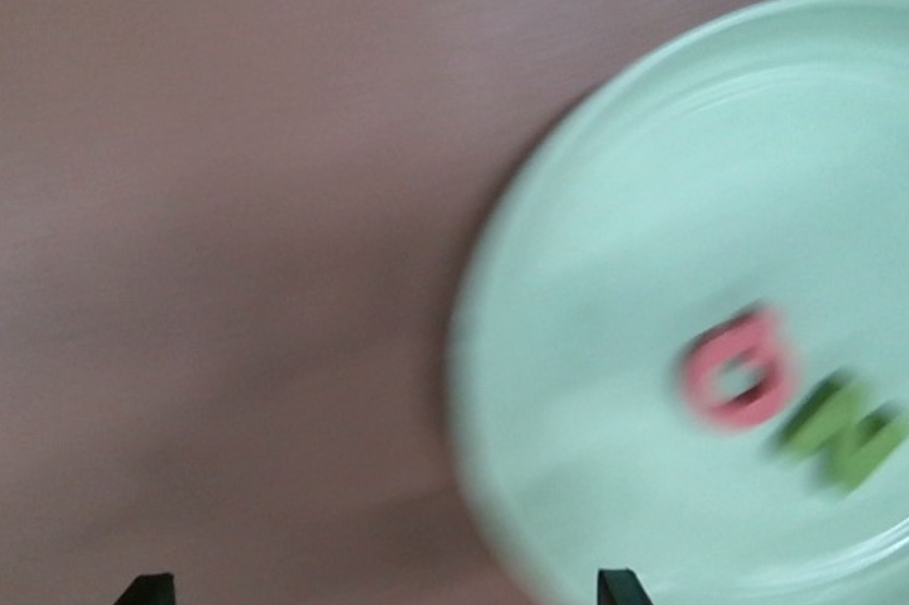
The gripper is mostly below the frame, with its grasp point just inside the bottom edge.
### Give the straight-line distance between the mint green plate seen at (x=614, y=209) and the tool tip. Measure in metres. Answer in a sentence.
The fingertips are 0.12 m from the mint green plate seen at (x=614, y=209).

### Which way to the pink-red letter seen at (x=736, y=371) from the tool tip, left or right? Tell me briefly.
Should be right.

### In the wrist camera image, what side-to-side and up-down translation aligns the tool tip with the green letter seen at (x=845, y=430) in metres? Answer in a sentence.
Move 0.14 m to the right and 0.02 m up.

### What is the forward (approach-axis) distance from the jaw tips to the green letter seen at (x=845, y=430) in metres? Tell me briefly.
0.05 m.

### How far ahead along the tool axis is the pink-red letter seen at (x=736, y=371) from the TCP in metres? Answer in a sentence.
The pink-red letter seen at (x=736, y=371) is 0.05 m ahead.

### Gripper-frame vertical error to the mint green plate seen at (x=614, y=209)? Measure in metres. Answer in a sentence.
The TCP, moving up or down in the end effector's frame to center on the mint green plate seen at (x=614, y=209), needs to go 0.09 m up.

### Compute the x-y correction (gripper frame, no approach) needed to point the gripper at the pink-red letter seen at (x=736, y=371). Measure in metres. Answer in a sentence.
The in-plane displacement from the gripper axis to the pink-red letter seen at (x=736, y=371) amounts to 0.10 m to the right and 0.04 m up.

